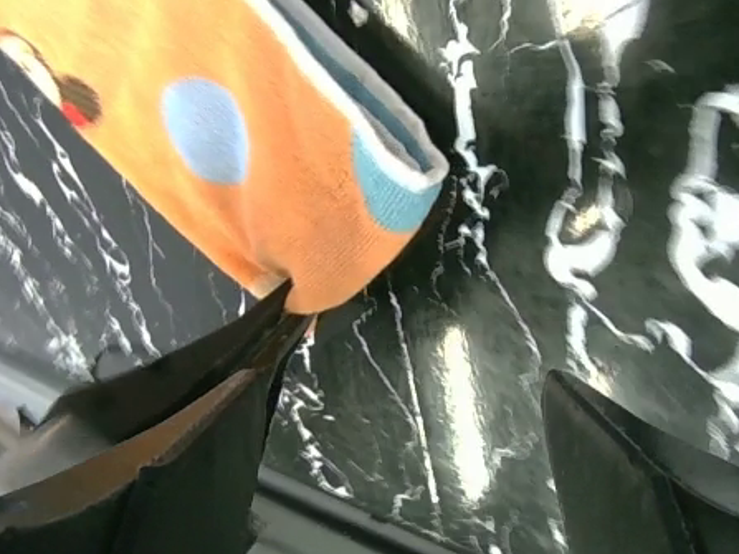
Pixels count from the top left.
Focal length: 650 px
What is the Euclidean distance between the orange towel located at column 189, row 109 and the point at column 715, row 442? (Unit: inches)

8.5 inches.

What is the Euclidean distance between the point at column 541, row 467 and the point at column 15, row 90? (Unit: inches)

12.8 inches.

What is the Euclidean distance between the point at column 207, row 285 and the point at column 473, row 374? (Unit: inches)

6.1 inches.

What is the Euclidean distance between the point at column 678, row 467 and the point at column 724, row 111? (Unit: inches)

4.0 inches.

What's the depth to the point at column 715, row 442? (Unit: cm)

20.0 centimeters.

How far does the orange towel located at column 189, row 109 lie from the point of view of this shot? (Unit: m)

0.245 meters.

